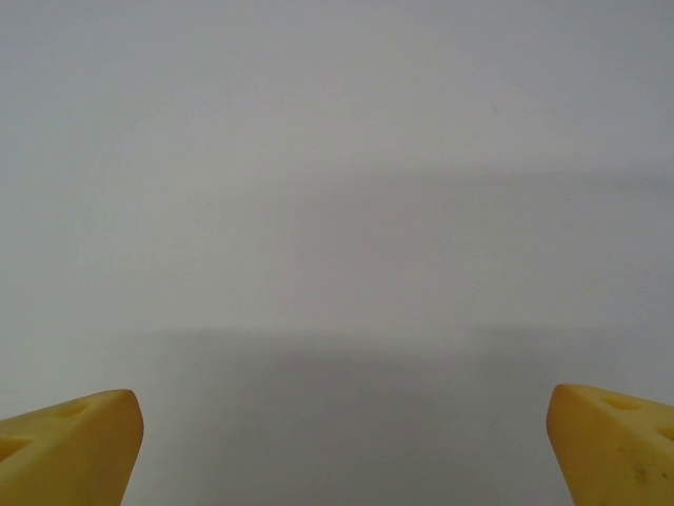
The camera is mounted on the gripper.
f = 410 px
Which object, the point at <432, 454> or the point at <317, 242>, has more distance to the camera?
point at <317, 242>

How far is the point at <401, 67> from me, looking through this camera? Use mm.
242

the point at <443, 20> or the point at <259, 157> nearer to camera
point at <259, 157>

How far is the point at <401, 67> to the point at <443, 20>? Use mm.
64

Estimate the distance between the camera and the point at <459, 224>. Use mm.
176

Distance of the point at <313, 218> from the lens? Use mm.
178

